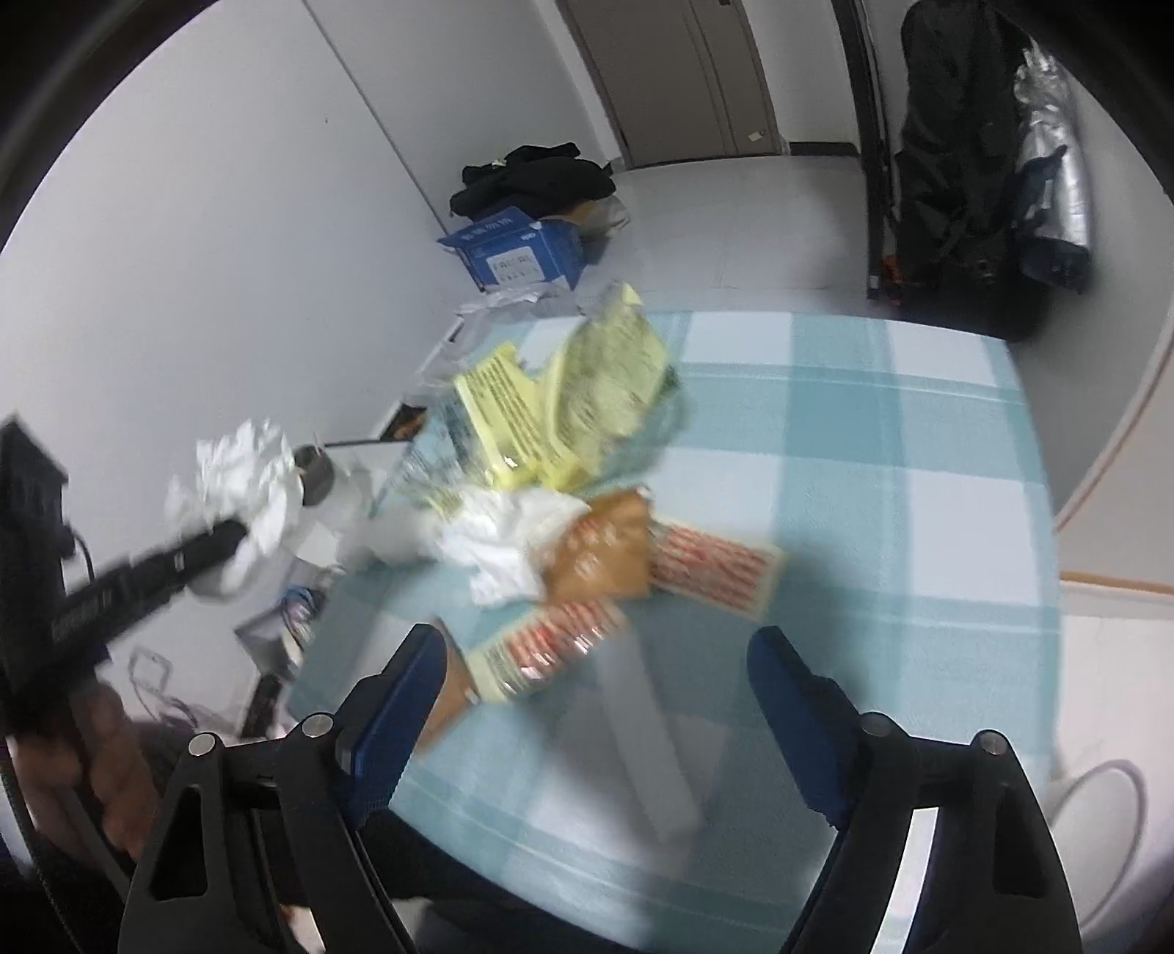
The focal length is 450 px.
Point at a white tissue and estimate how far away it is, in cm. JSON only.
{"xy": [503, 534], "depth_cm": 21.0}
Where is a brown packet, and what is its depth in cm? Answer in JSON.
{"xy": [605, 551], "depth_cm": 21.4}
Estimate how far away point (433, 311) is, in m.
1.056
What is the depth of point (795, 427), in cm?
22.1
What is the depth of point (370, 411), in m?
0.938
